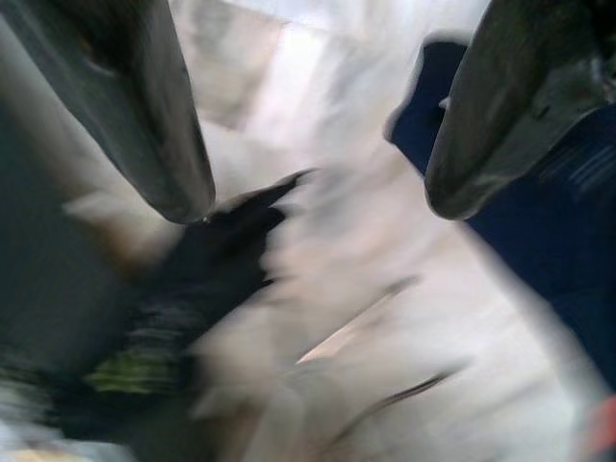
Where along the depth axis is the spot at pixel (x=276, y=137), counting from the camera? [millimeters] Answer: About 997 millimeters.
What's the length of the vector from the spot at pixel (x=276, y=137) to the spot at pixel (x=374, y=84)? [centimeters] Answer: Around 28.2 centimeters.
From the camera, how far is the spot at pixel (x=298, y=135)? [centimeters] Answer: The camera is 97.0 centimeters from the spot at pixel (x=298, y=135).
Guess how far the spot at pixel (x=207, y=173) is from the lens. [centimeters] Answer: Roughly 9.6 centimeters from the viewpoint.
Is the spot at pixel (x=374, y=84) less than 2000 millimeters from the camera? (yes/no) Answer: Yes.
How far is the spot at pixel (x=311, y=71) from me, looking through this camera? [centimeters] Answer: That's 89.3 centimeters.
